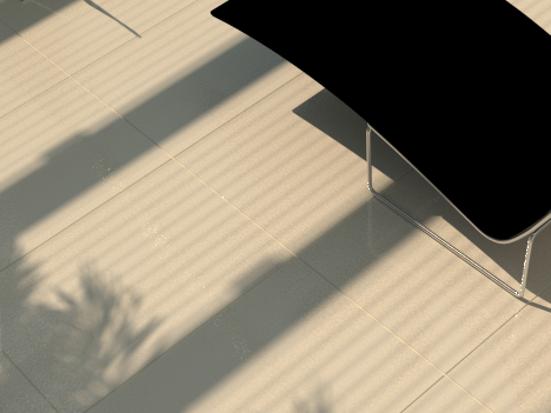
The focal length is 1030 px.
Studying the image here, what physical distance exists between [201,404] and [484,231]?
4.06ft

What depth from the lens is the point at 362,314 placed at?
13.0 feet

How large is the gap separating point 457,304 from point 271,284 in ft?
2.42

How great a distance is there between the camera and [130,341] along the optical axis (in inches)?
156

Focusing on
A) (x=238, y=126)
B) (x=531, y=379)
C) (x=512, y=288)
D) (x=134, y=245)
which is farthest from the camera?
(x=238, y=126)

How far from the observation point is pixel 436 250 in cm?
414

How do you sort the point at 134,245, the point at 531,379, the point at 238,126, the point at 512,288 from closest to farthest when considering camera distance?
1. the point at 531,379
2. the point at 512,288
3. the point at 134,245
4. the point at 238,126

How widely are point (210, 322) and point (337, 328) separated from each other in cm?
50

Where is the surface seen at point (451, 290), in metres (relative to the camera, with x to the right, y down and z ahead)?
(0.69, 0.33, 3.99)

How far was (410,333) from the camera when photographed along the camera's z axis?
3.87 metres

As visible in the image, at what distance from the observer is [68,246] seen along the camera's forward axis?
4.33 m

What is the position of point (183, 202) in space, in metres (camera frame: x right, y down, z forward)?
(-0.40, -0.01, 4.44)

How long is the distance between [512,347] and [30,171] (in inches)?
89.7

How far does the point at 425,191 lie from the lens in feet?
14.3

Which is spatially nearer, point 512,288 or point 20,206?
point 512,288

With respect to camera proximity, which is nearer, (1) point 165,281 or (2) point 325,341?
(2) point 325,341

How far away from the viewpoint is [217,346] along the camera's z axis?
391cm

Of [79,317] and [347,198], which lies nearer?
[79,317]

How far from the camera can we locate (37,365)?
392cm

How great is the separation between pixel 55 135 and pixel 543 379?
248cm

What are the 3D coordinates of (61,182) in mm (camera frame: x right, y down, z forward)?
(-949, -99, 4593)

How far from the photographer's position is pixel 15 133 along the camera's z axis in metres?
4.84

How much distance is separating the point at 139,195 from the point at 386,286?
46.7 inches
